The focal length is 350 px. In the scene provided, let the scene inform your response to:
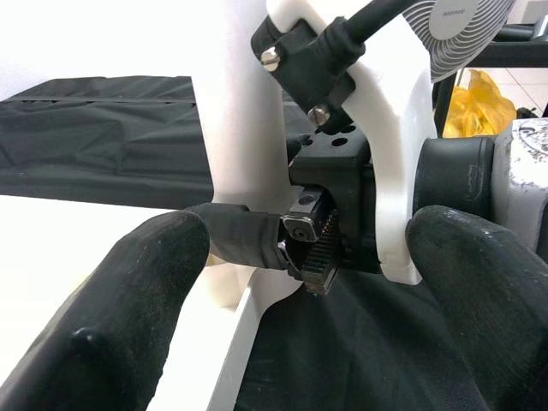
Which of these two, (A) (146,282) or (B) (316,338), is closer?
(A) (146,282)

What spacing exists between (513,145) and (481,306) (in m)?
0.05

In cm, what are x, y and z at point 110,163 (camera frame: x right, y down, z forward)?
(-14.4, -3.8, 29.9)

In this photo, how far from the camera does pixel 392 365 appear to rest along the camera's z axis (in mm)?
149

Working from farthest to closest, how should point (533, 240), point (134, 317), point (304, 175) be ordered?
point (304, 175) > point (533, 240) > point (134, 317)

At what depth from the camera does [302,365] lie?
0.15m

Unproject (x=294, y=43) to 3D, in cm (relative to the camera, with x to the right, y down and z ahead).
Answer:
(0.5, -4.1, 8.5)

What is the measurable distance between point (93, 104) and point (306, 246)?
39.1 centimetres

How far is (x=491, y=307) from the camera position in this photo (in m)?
0.07

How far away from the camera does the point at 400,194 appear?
105 millimetres

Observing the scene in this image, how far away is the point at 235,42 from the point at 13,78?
21.63 inches

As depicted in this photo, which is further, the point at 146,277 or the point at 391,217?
the point at 391,217

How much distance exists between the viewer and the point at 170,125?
349 mm

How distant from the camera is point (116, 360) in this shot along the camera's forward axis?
57mm

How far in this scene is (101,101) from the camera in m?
0.42

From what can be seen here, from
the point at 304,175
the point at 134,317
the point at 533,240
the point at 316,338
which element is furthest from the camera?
the point at 316,338

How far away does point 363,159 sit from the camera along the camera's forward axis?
11.2cm

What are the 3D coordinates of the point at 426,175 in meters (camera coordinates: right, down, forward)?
(0.047, -0.010, 0.108)

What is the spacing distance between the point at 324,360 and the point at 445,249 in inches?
3.72

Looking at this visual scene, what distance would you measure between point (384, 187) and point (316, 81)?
0.130 feet

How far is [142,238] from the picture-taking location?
2.92 inches

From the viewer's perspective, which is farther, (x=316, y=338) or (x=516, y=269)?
(x=316, y=338)

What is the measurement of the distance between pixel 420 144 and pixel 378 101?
0.03m
